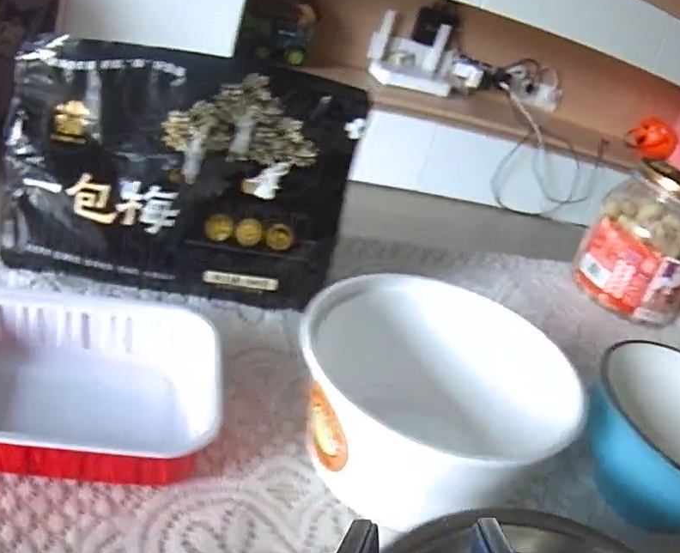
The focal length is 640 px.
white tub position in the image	(x=439, y=397)
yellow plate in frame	no
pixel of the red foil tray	(x=52, y=388)
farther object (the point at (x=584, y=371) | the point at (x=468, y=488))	the point at (x=584, y=371)
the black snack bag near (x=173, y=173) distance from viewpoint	398 millimeters
